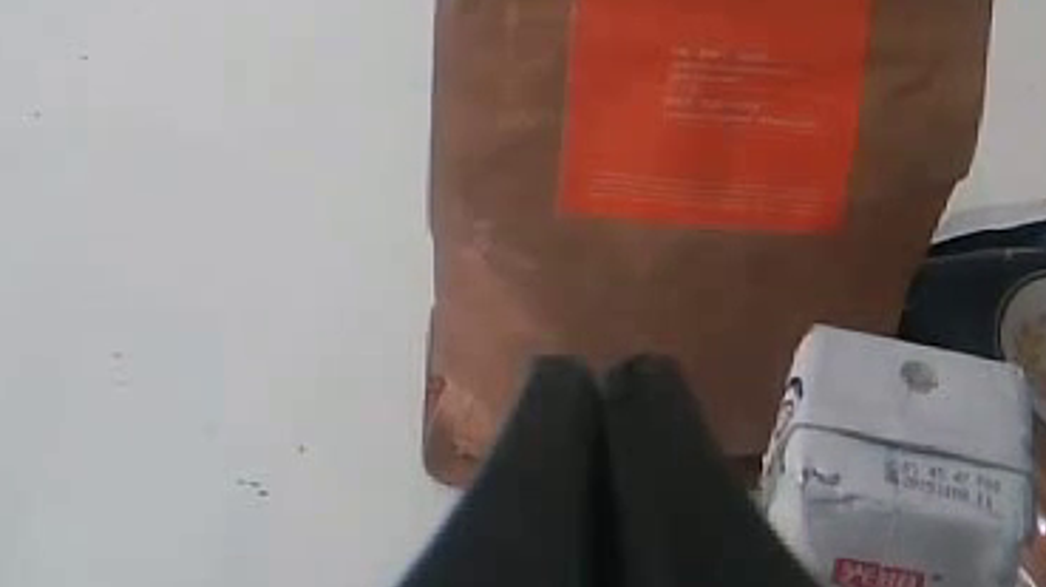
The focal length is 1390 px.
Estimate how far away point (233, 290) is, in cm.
42.3
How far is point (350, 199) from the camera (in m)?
0.460
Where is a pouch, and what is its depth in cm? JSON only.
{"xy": [710, 137], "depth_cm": 31.0}
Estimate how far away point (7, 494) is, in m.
0.358
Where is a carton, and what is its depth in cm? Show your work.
Pixel: (900, 503)
Edge pixels: (764, 468), (1026, 544)
Apparent span = sqrt((1026 - 764)**2 + (544 - 468)**2) = 273 px
Physical span ~ 4.9 cm
Depth = focal length * physical span / apparent span = 1390 * 4.9 / 273 = 24.9 cm
